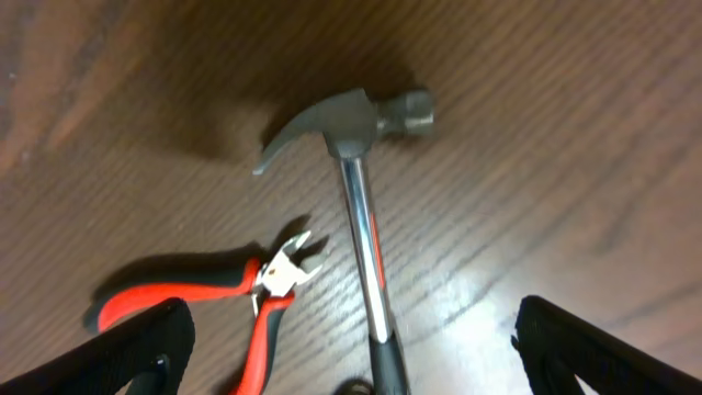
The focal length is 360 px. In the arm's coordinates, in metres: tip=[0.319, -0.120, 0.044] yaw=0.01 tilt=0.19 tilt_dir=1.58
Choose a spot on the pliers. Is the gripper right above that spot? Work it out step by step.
Pliers: pixel (267, 280)
Going straight down, the gripper lands at: (348, 246)
Offset right in the picture: about -0.033 m
Offset up in the picture: about -0.012 m
Picture right, in the arm's axes = (cos(yaw), sin(yaw)) = (cos(0.01), sin(0.01)) = (1.000, 0.010)
Picture up, in the arm's axes = (-sin(yaw), cos(yaw)) = (-0.010, 1.000)
Move = offset right * picture right + offset up * picture up = -0.033 * (1.000, 0.010) + (-0.012) * (-0.010, 1.000) = (-0.033, -0.012) m
New position = tip + move = (0.319, -0.120) + (-0.033, -0.012) = (0.286, -0.132) m
Distance to move = sqrt((-0.033)^2 + (-0.012)^2) = 0.035 m
Lined up (within 0.02 m)? 0.035 >= 0.02, so no
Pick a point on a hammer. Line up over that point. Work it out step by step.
Hammer: pixel (352, 120)
Going straight down, the gripper lands at: (348, 246)
Offset right in the picture: about 0.002 m
Offset up in the picture: about 0.053 m
Picture right, in the arm's axes = (cos(yaw), sin(yaw)) = (cos(0.01), sin(0.01)) = (1.000, 0.010)
Picture up, in the arm's axes = (-sin(yaw), cos(yaw)) = (-0.010, 1.000)
Move = offset right * picture right + offset up * picture up = 0.002 * (1.000, 0.010) + 0.053 * (-0.010, 1.000) = (0.001, 0.053) m
New position = tip + move = (0.319, -0.120) + (0.001, 0.053) = (0.320, -0.067) m
Distance to move = sqrt(0.001^2 + 0.053^2) = 0.053 m
Lined up already (within 0.02 m)? 0.053 >= 0.02, so no
